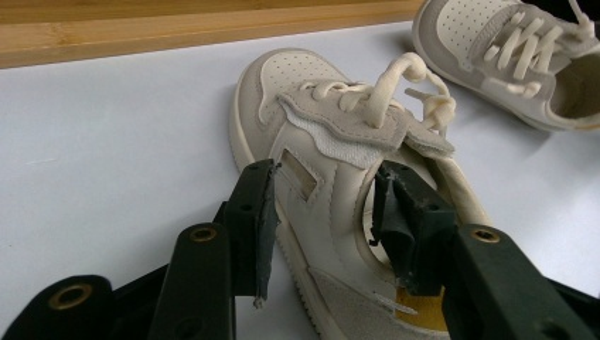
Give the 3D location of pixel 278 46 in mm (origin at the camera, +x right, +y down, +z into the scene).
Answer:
(-17, -93, 229)

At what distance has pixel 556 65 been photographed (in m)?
0.225

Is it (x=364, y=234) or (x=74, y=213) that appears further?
(x=74, y=213)

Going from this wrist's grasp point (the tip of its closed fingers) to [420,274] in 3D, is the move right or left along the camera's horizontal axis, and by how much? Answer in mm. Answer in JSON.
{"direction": "right", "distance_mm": 21}

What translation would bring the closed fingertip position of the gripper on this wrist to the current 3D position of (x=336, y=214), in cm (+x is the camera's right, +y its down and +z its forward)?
(0.1, 0.6, -2.0)

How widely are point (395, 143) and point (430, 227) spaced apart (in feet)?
0.101

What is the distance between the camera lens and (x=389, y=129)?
10.0cm

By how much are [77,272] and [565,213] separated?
0.300 metres

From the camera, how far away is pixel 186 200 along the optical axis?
0.465ft

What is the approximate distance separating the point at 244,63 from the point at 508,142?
223 mm

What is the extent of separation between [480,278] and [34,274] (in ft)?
0.461

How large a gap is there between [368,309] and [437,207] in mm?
38

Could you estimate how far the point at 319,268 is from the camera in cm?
10.0

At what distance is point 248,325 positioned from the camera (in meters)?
0.121

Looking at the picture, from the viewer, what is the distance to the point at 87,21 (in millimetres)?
172

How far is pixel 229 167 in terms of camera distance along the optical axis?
158 mm

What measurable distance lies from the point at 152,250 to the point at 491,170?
8.98 inches

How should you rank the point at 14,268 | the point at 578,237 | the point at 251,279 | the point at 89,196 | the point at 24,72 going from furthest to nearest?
1. the point at 578,237
2. the point at 24,72
3. the point at 89,196
4. the point at 14,268
5. the point at 251,279

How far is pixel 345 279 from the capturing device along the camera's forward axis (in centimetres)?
9.4

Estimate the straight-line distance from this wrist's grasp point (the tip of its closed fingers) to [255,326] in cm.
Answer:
6.2

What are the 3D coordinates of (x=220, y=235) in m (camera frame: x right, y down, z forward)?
(-0.018, 0.015, 0.069)

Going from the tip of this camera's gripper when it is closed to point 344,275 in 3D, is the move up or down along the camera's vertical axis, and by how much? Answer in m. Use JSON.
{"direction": "down", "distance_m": 0.025}

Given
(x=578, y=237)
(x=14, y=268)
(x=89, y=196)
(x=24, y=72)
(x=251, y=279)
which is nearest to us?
(x=251, y=279)

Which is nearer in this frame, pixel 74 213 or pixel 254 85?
pixel 74 213

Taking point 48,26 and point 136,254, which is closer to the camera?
point 136,254

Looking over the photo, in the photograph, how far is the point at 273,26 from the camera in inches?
9.00

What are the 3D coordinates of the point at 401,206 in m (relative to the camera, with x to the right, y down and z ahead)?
(0.028, 0.010, 0.086)
